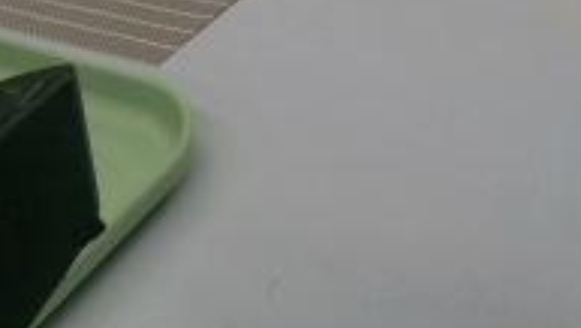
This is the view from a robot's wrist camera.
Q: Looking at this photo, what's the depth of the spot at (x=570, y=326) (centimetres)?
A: 15.5
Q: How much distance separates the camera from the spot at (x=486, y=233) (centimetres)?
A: 17.9
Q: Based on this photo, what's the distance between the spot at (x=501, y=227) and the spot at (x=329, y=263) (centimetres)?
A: 4.9
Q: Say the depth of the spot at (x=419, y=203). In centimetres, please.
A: 19.1
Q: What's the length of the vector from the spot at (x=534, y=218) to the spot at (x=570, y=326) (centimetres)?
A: 3.5
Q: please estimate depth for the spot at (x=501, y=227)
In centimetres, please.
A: 18.0
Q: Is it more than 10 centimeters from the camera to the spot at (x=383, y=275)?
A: yes
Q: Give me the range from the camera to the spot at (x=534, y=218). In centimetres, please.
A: 18.1
